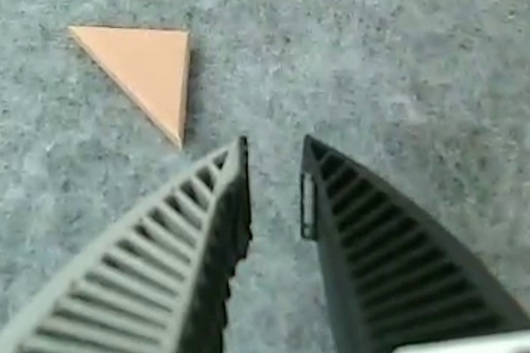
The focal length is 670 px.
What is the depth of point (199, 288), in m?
0.092
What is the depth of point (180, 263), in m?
0.095
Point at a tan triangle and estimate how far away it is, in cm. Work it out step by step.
Pixel: (147, 60)
Endpoints: (124, 89), (184, 32)
Apparent span = √((184 - 124)² + (89 - 32)²) = 83 px
Real span ≈ 2.4 cm
Depth = focal length · real span / apparent span = 670 · 2.4 / 83 = 19.4 cm
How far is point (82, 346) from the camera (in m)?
0.081
